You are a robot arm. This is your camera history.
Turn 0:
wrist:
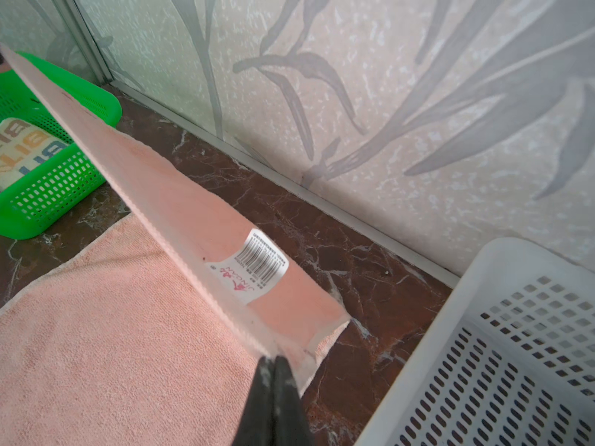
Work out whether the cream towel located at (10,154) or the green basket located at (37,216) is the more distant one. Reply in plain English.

I'd go with the cream towel.

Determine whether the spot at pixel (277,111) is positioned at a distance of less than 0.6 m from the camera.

Yes.

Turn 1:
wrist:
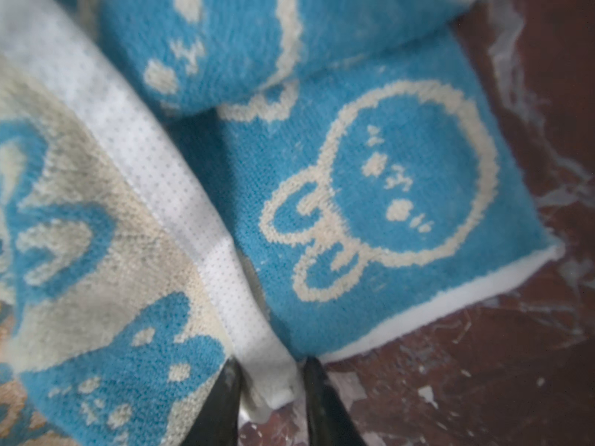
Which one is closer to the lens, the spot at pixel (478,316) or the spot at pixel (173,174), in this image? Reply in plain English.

Looks like the spot at pixel (173,174).

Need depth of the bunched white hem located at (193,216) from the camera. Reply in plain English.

Roughly 0.071 m.

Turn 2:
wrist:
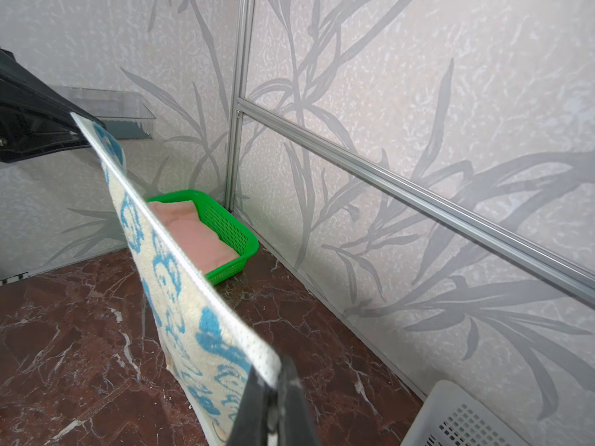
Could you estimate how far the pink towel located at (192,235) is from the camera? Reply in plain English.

Roughly 0.772 m.

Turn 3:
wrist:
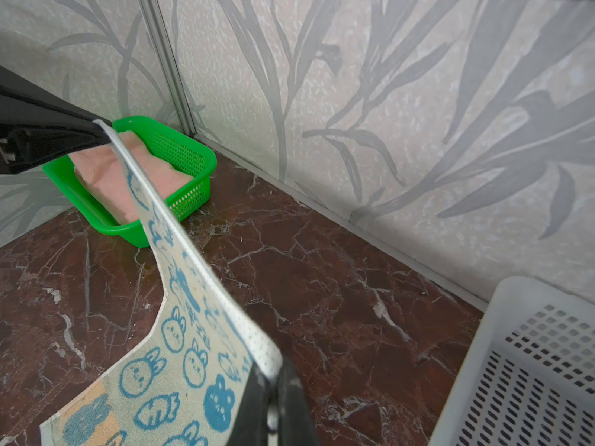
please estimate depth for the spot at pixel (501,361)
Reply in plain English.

Its depth is about 0.377 m.

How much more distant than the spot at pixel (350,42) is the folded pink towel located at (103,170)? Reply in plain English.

Approximately 0.201 m.

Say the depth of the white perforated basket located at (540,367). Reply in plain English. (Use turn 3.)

0.368 m or so.

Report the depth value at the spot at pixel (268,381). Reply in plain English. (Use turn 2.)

Roughly 0.078 m from the viewpoint.

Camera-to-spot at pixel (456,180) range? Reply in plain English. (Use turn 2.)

0.493 m, roughly.

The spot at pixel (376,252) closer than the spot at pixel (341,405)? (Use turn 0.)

No.

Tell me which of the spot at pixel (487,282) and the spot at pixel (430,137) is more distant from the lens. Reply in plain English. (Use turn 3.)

That would be the spot at pixel (487,282).

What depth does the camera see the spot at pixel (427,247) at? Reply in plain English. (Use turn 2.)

It's roughly 0.556 m from the lens.

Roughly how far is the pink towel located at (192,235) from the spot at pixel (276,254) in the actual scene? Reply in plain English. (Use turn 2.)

It comes to 0.283 m.

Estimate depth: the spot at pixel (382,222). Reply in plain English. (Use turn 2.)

About 0.610 m from the camera.

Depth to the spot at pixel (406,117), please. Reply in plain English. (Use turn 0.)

Its depth is about 0.280 m.

